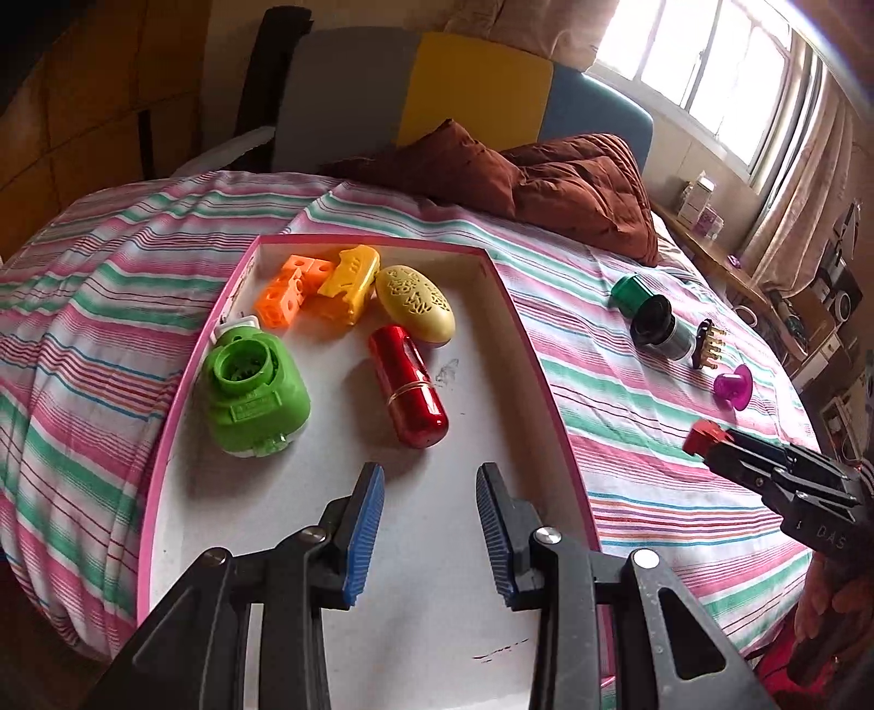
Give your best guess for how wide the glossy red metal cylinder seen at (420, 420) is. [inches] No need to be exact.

1 inch or so.

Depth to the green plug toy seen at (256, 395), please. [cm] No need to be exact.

Estimated at 13 centimeters.

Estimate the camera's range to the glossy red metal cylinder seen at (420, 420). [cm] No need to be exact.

It's roughly 16 centimeters from the lens.

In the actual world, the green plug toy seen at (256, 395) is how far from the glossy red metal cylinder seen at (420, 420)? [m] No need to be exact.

I get 0.07 meters.

